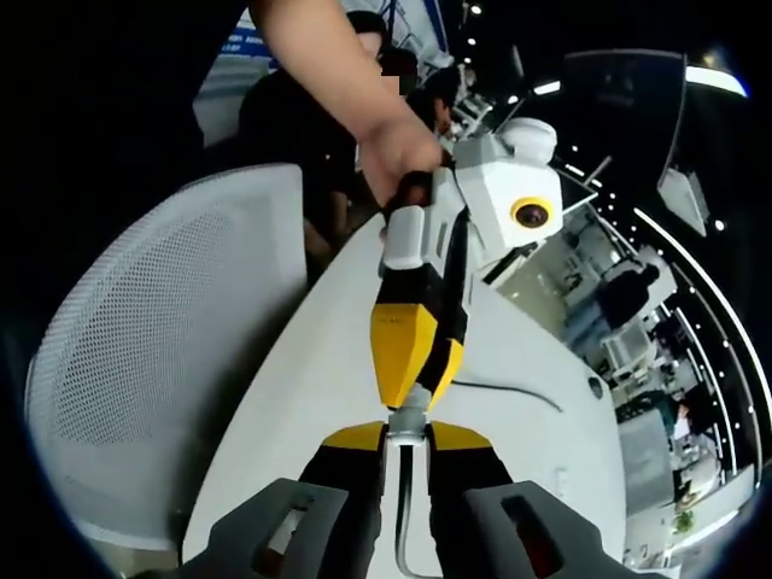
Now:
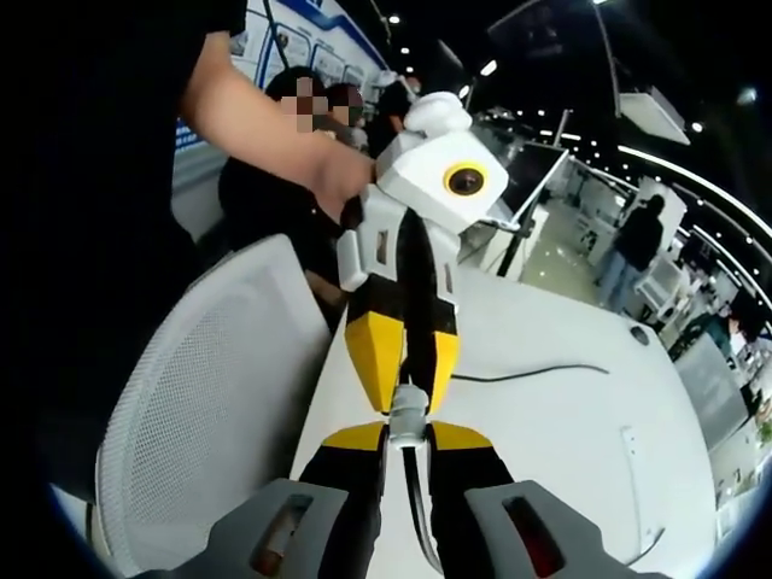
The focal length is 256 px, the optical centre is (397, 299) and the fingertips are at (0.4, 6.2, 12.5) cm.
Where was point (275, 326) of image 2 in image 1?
[255, 261]
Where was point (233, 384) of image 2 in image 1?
[193, 308]
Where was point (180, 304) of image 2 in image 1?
[165, 204]
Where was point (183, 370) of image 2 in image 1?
[144, 281]
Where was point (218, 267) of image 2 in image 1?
[219, 177]
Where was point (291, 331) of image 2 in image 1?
[270, 272]
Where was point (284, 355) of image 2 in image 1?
[254, 294]
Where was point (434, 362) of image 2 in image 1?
[444, 367]
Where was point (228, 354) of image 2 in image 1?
[195, 275]
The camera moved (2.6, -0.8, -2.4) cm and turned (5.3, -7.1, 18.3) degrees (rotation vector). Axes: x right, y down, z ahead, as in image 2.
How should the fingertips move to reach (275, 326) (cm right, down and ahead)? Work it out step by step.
Same point in image 1: (255, 261)
Lens distortion: too large to triangulate
Depth by eye ≈ 31.7 cm
Right of the camera ≈ -16.5 cm
Down from the camera ≈ 3.6 cm
Offset = (right, down, depth) - fingertips = (-16.5, 3.6, 31.7) - (0.4, 6.2, 12.5) = (-16.9, -2.6, 19.2) cm
Would closing now pinch that exact spot? no
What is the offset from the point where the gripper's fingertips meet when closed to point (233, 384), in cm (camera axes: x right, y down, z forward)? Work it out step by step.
Same point in image 1: (193, 308)
Lens distortion: too large to triangulate
Depth by eye ≈ 23.9 cm
Right of the camera ≈ -18.9 cm
Down from the camera ≈ 9.8 cm
Offset = (right, down, depth) - fingertips = (-18.9, 9.8, 23.9) - (0.4, 6.2, 12.5) = (-19.3, 3.6, 11.4) cm
Would closing now pinch that exact spot? no
